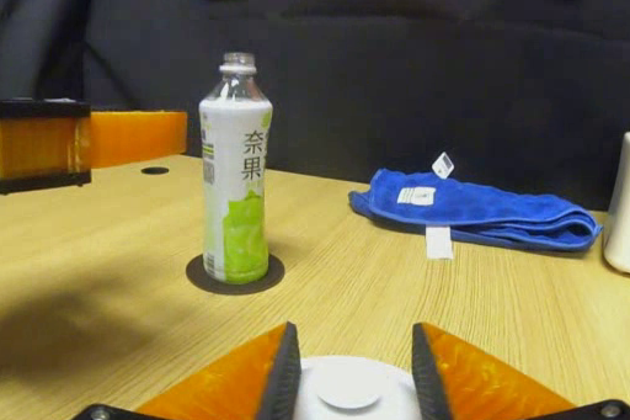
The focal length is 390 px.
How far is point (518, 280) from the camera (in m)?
0.329
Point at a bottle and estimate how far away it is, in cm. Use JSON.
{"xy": [234, 109], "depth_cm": 28.0}
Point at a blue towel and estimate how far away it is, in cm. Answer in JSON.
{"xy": [491, 217], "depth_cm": 43.3}
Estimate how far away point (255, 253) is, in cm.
31.6
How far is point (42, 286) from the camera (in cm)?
25.8
